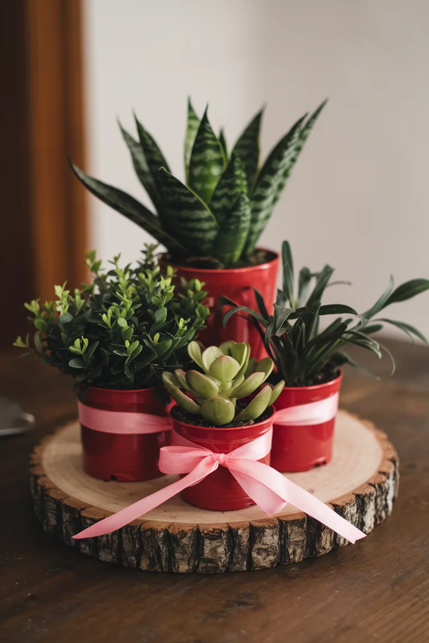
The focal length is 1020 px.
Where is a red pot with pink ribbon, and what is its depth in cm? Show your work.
Location: (304, 426)
Edges: (287, 471), (340, 372)
Apparent span = sqrt((340 - 287)**2 + (471 - 372)**2) = 112 px
Actual span ~ 8.9 cm
Distance = focal length * actual span / apparent span = 1020 * 8.9 / 112 = 81.1 cm
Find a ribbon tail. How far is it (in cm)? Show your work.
Location: (147, 502)
Edges: (74, 538), (216, 463)
Apparent span = sqrt((216 - 74)**2 + (538 - 463)**2) = 161 px
Actual span ~ 11.6 cm
Distance = focal length * actual span / apparent span = 1020 * 11.6 / 161 = 73.5 cm
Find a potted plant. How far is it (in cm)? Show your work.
Location: (212, 210)
Edges: (189, 101), (254, 354)
Apparent span = sqrt((254 - 189)**2 + (354 - 101)**2) = 261 px
Actual span ~ 22.1 cm
Distance = focal length * actual span / apparent span = 1020 * 22.1 / 261 = 86.4 cm
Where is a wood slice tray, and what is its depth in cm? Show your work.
Location: (205, 529)
Edges: (38, 516), (396, 493)
Apparent span = sqrt((396 - 38)**2 + (516 - 493)**2) = 359 px
Actual span ~ 26.8 cm
Distance = focal length * actual span / apparent span = 1020 * 26.8 / 359 = 76.1 cm
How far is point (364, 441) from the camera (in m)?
0.883
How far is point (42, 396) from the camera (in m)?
1.053
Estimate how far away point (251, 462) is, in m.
0.739
